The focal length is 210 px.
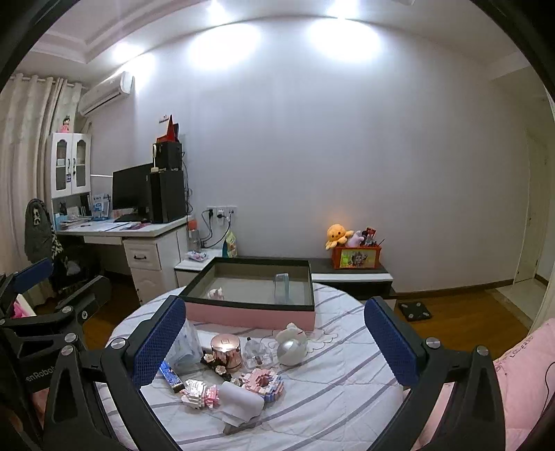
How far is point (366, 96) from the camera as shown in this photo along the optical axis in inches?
48.52

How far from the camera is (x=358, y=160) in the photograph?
1.367 meters

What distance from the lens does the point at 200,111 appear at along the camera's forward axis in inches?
55.11

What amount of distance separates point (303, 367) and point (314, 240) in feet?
4.267

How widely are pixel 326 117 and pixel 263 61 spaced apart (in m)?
0.692

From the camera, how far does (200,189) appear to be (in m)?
1.550

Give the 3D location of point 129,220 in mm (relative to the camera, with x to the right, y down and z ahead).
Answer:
(-1160, -137, 1445)

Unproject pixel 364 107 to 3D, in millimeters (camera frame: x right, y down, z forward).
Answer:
(669, -960, 1258)

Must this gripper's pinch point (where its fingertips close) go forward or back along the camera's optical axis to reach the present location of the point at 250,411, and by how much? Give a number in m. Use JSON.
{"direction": "forward", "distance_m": 0.056}

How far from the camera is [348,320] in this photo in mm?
393

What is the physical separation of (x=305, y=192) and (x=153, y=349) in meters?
1.474

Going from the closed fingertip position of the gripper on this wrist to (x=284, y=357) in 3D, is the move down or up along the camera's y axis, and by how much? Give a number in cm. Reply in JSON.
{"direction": "down", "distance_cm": 14.4}

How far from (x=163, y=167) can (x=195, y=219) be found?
0.493 meters

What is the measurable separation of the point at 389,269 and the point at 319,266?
2.107ft

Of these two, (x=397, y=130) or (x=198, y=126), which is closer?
(x=397, y=130)

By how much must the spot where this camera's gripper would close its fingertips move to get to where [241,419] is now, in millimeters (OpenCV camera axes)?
(-39, 176, 51)

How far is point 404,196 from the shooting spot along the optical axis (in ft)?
4.526

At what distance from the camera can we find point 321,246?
1555 millimetres

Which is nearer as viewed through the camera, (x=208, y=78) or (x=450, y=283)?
(x=208, y=78)

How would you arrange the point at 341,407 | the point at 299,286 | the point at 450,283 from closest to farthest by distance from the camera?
the point at 341,407
the point at 299,286
the point at 450,283

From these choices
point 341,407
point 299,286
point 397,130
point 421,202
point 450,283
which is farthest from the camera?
point 450,283

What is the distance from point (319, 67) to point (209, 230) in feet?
5.085

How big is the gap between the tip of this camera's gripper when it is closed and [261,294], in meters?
0.393

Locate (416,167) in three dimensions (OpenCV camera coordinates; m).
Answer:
(1.100, -0.535, 1.311)

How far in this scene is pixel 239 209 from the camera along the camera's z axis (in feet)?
5.107

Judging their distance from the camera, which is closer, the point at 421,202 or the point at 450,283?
the point at 421,202

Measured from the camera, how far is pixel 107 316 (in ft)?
4.173
